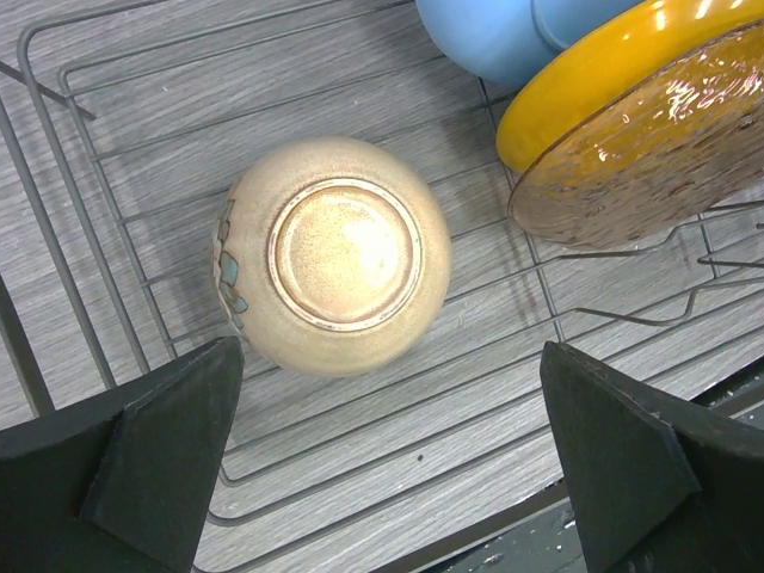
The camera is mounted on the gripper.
(1) left or right: which way does the yellow plate at pixel (664, 26) go to reach the dish rack at pixel (512, 309)?
Solution: left
(2) to line up with the beige bowl at pixel (333, 244), should the gripper go left or right?
Solution: left
(3) versus the dish rack at pixel (512, 309), is the beige bowl at pixel (333, 244) farther or closer in camera depth?
Solution: closer
